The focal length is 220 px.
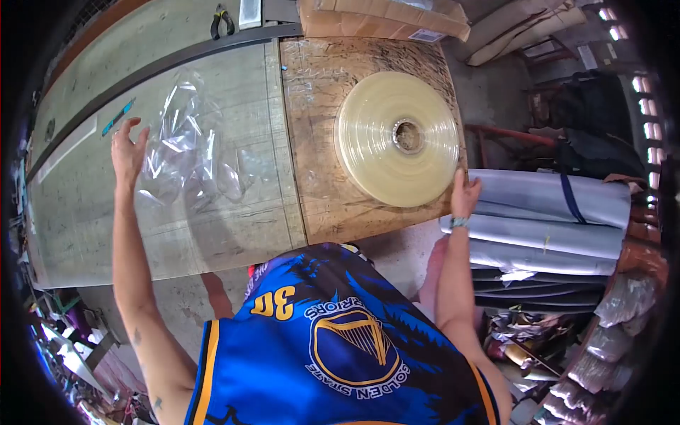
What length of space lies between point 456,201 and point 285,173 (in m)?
0.406

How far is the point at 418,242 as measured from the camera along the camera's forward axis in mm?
1627

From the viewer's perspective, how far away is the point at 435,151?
547 mm

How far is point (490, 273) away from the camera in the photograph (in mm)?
1375

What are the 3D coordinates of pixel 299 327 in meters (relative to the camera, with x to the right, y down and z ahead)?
(-0.052, 0.137, 0.223)

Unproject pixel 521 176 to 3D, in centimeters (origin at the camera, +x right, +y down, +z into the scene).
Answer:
(92.9, -17.2, 85.4)

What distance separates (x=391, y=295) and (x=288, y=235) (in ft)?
0.924

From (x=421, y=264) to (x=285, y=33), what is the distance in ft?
5.599

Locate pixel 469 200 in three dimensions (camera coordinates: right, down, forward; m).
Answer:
(0.306, -0.022, 0.467)

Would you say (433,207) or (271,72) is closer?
(271,72)

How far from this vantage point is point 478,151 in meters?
1.516

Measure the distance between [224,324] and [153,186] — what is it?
409mm

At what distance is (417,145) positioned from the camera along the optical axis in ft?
1.760

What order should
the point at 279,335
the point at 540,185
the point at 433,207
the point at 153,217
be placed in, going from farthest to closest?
1. the point at 540,185
2. the point at 433,207
3. the point at 153,217
4. the point at 279,335

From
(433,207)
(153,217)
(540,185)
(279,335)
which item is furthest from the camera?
(540,185)

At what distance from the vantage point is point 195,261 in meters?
0.445

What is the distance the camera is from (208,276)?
3.789ft

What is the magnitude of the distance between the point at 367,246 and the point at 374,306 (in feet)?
3.876

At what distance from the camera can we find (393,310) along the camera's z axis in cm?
28.7

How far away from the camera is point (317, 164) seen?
1.726 ft

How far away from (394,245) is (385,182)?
1116mm

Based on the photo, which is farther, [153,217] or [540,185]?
[540,185]

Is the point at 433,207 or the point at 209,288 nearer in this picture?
the point at 433,207
